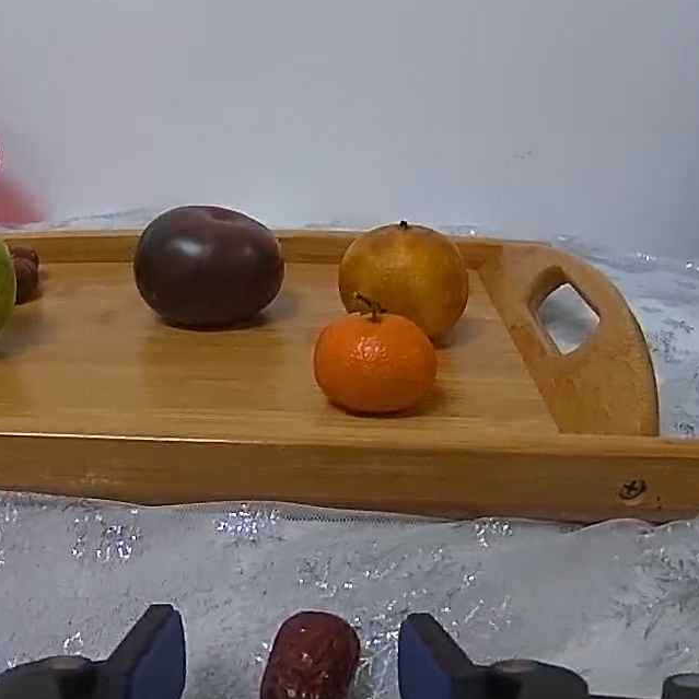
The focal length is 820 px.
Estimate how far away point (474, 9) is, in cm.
65.7
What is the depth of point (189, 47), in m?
0.686
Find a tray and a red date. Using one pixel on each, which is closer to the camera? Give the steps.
Tray: pixel (185, 465), depth ≈ 22.5 cm
Red date: pixel (311, 673), depth ≈ 16.5 cm
Depths: 16.5 < 22.5
Answer: red date
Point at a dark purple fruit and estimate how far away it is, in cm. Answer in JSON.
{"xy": [209, 268], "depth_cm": 33.7}
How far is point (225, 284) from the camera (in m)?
0.339
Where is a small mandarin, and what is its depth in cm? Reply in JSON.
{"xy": [376, 363], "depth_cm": 26.6}
